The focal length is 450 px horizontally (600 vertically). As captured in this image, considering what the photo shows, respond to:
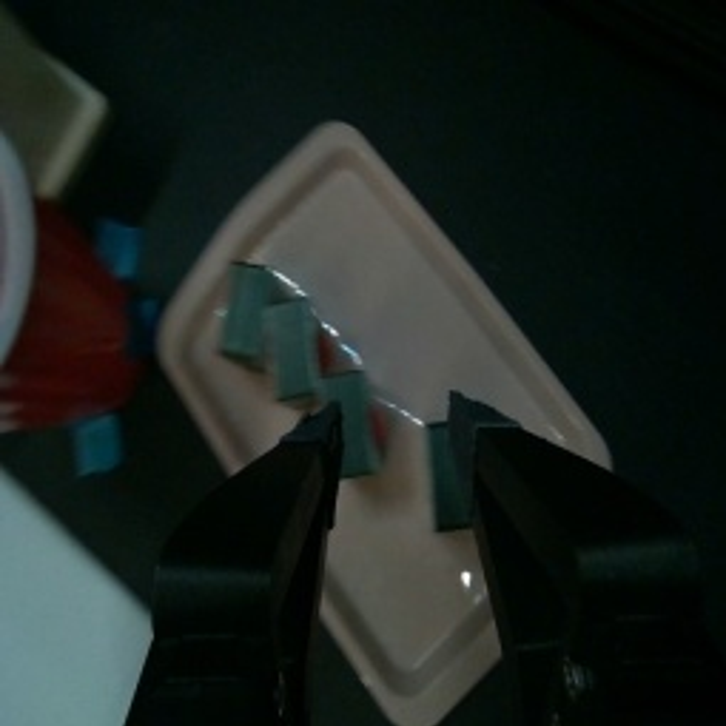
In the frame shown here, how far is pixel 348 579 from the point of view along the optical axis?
22.6 centimetres

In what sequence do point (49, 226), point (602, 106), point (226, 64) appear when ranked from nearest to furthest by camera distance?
point (49, 226)
point (602, 106)
point (226, 64)

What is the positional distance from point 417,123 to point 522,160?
0.062 metres

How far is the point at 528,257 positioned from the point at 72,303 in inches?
8.71

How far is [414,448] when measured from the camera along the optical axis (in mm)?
233

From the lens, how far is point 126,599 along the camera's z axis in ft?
0.767

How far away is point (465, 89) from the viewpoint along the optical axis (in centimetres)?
26.0

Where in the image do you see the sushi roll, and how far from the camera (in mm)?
(280,320), 209 mm

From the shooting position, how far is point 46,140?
10.27 inches

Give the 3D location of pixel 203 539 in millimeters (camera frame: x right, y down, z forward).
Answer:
(-27, 23, 76)

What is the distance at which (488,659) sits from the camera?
210 mm

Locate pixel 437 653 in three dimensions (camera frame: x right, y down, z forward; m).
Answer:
(0.037, 0.107, 0.218)

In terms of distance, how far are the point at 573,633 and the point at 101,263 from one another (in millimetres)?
229

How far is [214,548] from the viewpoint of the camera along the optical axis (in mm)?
74

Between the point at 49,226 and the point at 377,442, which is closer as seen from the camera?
the point at 49,226

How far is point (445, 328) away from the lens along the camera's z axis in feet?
0.786

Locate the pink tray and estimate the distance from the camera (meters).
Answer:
(499,357), 0.235 meters

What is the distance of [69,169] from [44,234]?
0.387 ft

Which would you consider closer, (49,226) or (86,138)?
(49,226)
